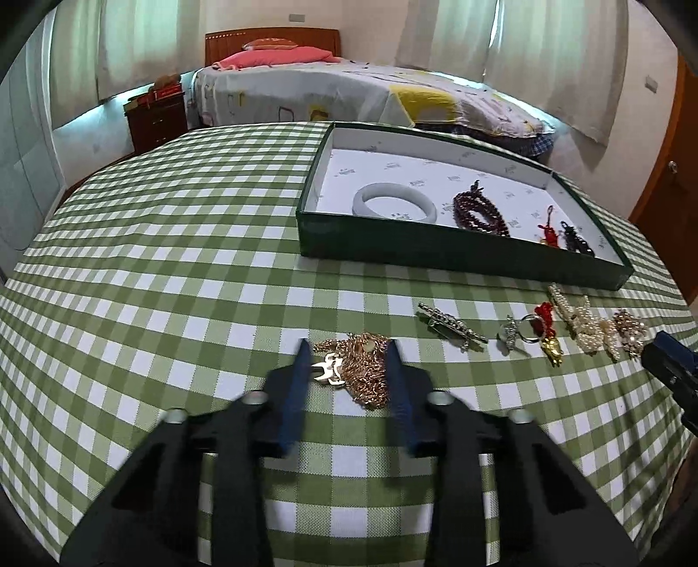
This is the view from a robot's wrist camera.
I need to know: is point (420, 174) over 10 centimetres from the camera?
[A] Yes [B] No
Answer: A
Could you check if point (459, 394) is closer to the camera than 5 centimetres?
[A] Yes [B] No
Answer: B
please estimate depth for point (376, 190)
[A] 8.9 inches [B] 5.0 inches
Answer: A
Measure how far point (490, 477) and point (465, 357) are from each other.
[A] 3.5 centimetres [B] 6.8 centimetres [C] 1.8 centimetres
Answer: B
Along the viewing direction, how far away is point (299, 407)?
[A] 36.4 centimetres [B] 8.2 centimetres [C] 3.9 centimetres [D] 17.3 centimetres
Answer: B
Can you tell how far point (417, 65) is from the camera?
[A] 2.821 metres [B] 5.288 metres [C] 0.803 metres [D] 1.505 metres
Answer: D
